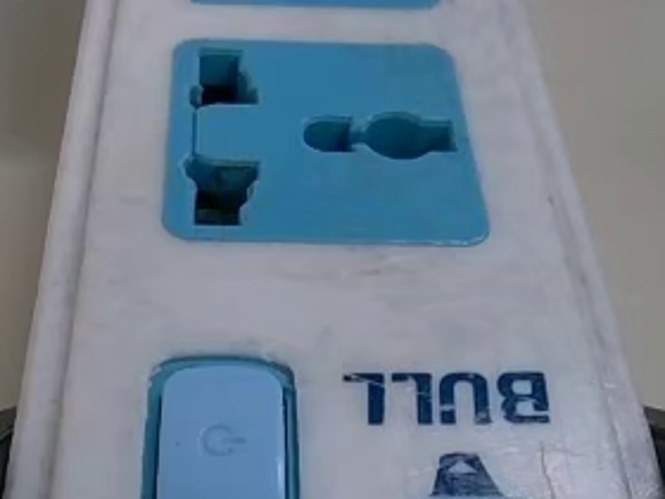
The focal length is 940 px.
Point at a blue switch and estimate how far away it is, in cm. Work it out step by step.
Location: (222, 457)
Edge pixels: (150, 459), (293, 459)
Size in the image = 293 - 150 = 143 px
Real size ≈ 1.2 cm
Depth = focal length · real size / size in the image = 940 · 1.2 / 143 = 7.9 cm
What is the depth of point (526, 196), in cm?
9.5
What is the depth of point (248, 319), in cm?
8.5
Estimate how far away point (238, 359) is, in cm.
8.2
